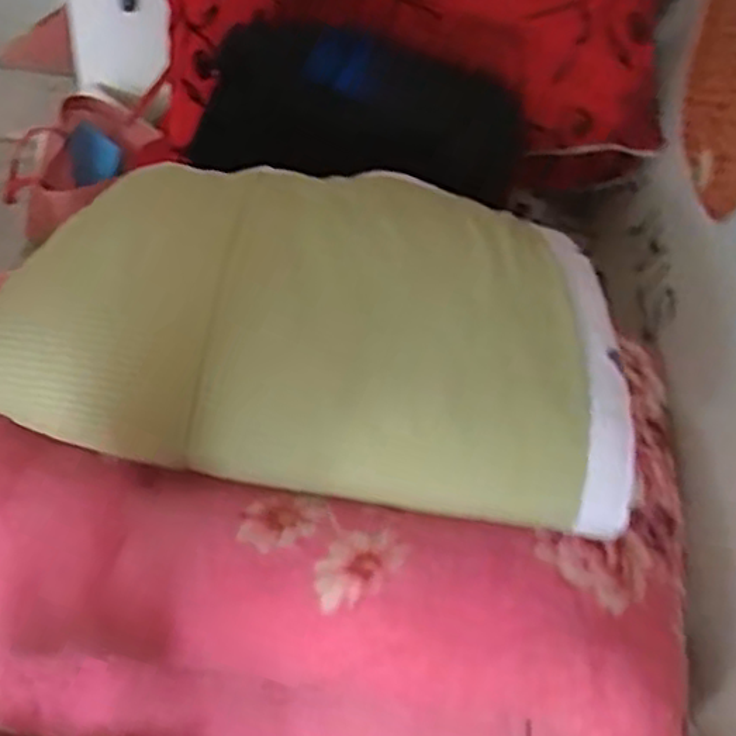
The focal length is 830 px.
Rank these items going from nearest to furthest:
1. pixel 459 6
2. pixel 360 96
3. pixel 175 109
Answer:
pixel 360 96 → pixel 459 6 → pixel 175 109

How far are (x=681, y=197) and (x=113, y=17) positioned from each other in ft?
4.231

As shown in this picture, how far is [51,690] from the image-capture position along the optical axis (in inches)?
21.90

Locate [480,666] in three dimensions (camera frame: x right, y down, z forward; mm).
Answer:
(67, 177, 500)

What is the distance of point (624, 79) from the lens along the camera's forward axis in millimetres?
942

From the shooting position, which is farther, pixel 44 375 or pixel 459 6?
pixel 459 6

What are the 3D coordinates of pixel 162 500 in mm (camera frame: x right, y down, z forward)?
(-137, 88, 549)

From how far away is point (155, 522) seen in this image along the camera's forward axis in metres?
0.529

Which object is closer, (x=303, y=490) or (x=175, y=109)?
(x=303, y=490)

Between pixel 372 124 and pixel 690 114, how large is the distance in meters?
0.352

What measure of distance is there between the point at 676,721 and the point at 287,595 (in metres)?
0.251

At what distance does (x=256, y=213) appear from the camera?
2.208ft

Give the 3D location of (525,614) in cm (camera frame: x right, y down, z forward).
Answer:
(9.5, 14.8, 50.8)

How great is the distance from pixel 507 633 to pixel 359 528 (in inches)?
4.43

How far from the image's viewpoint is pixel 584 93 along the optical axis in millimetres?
965

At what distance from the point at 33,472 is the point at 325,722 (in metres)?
0.255

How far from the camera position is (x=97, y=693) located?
0.558 metres

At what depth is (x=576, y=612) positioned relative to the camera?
0.518 metres

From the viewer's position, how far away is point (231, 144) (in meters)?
1.045

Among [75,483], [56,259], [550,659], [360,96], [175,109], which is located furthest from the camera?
[175,109]

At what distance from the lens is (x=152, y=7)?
1.572 metres

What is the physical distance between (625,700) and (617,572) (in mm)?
84
